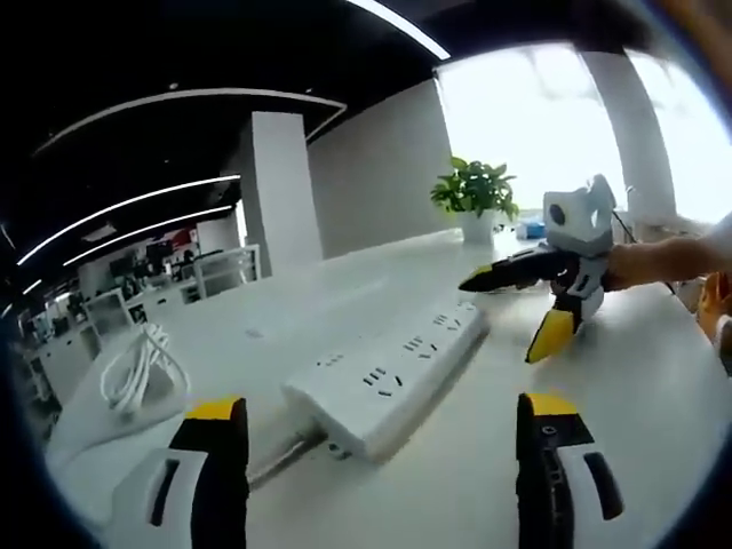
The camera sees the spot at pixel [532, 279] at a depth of 22.9 centimeters.
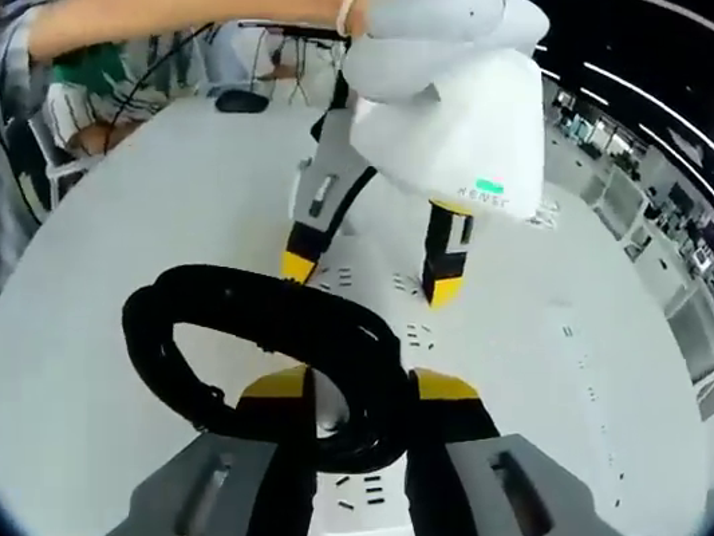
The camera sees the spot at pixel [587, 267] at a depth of 37.9 centimeters.
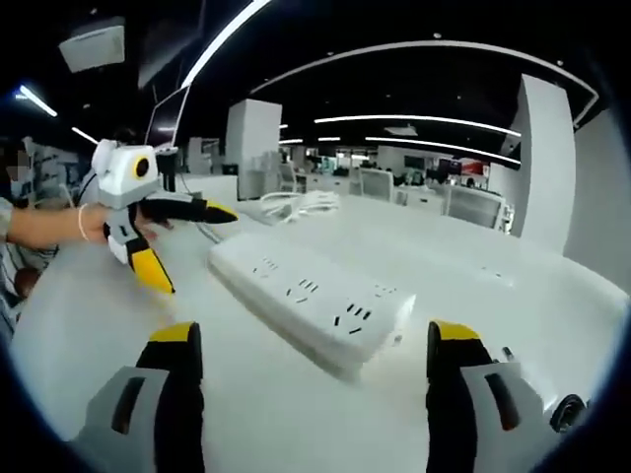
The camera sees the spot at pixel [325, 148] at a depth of 496.9 centimeters.
